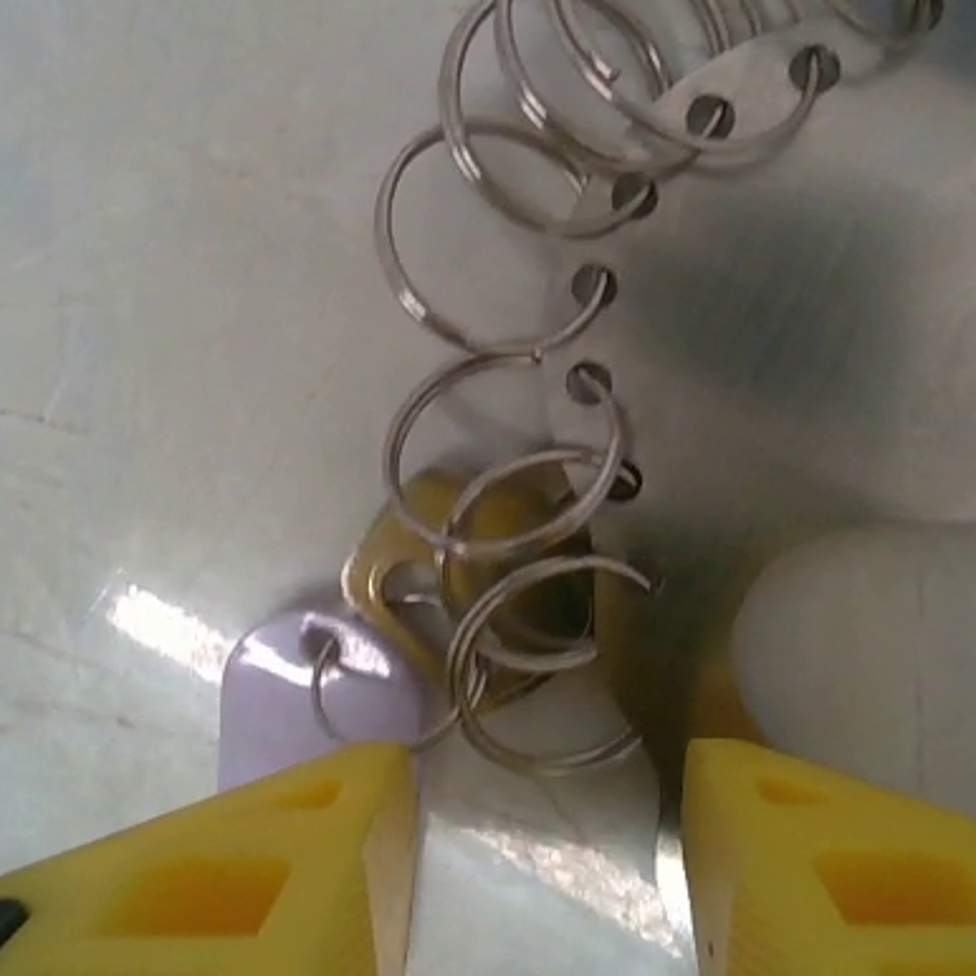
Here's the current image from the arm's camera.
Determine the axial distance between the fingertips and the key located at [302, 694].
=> About 0.6 inches.
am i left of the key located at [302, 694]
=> Nope.
